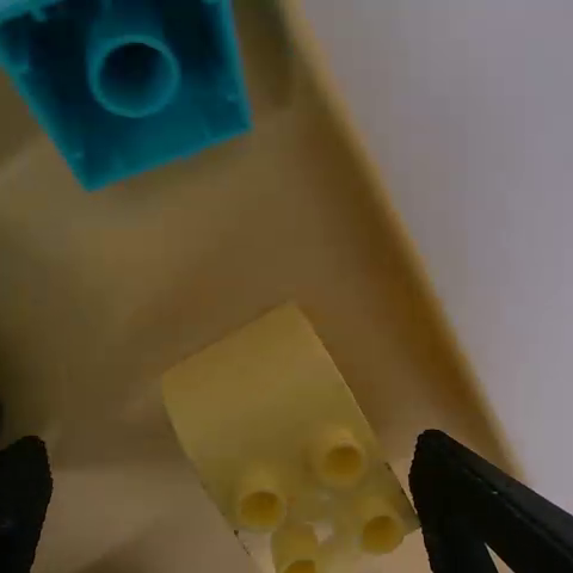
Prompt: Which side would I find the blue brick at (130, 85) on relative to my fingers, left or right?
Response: left

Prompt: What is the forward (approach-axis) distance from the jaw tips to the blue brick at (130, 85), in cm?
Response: about 1.5cm

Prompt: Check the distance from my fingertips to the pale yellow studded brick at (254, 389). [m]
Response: about 0.016m

